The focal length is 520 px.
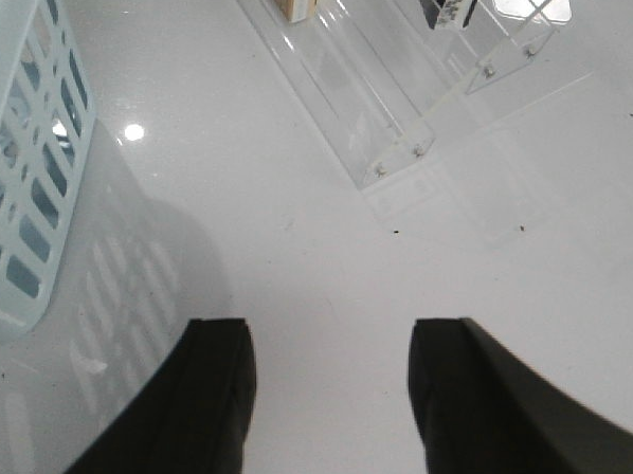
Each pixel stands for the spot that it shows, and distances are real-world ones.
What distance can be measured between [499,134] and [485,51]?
76mm

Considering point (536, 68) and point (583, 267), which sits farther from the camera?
point (536, 68)

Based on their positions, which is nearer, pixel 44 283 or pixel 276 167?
pixel 44 283

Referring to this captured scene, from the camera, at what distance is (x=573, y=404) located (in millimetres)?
82

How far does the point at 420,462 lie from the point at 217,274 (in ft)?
0.526

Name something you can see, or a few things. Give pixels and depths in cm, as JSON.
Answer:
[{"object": "basket", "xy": [21, 157], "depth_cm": 22.7}]

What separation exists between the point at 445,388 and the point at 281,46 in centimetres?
34.4

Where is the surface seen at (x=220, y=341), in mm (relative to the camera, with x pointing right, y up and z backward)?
(-19, -21, -105)

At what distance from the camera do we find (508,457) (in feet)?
0.255

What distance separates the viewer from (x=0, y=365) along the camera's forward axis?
0.959ft

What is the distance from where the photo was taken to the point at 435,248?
1.132 ft

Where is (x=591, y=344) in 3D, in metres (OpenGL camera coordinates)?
(0.173, -0.068, -0.333)

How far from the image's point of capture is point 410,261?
1.117 feet

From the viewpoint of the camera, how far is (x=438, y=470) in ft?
0.300

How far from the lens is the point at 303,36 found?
1.290 ft

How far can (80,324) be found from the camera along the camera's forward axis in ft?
1.001

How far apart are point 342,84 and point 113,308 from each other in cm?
22.0

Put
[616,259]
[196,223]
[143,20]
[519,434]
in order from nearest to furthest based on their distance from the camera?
[519,434], [196,223], [616,259], [143,20]
